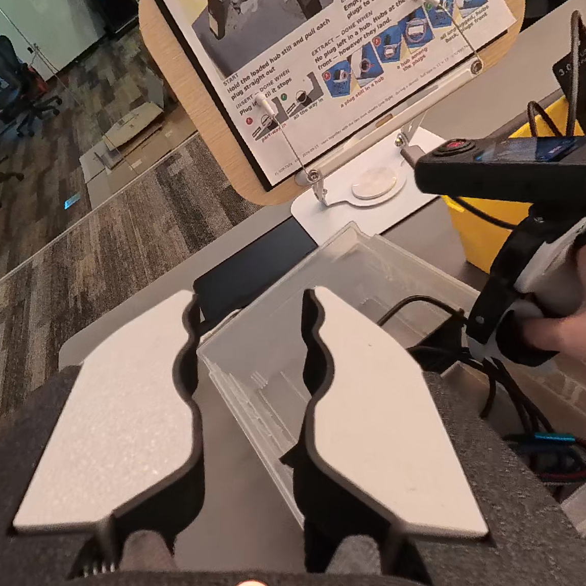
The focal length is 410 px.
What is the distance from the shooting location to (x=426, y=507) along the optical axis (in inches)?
2.56

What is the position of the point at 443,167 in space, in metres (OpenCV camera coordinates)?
(0.095, -0.079, 0.280)

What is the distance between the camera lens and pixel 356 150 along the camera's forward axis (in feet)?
1.451

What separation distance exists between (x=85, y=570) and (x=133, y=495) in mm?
12

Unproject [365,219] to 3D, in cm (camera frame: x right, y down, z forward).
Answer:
(9.4, -9.6, 57.6)

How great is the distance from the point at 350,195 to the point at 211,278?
241 mm

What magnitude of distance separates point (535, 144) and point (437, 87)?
0.743 feet

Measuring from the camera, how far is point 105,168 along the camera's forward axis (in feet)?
10.335

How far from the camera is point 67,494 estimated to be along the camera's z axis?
0.060 meters

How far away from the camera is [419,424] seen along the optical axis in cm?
8.1

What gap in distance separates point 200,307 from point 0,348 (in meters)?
2.253

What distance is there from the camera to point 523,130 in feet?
1.384

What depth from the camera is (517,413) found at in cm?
36.0

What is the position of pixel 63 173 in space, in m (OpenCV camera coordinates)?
(-2.048, -1.044, 3.552)

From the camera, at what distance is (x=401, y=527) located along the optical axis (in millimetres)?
62

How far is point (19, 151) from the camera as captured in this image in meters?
4.674
